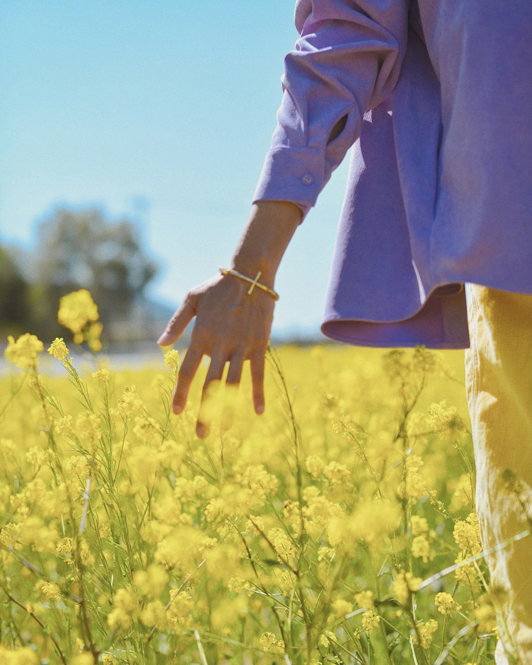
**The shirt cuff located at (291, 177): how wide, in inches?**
3.3 in.

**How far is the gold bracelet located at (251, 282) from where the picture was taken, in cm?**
116.3 cm.

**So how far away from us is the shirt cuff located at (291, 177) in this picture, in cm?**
121.3 cm.

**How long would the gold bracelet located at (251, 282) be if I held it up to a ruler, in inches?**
2.8 in.

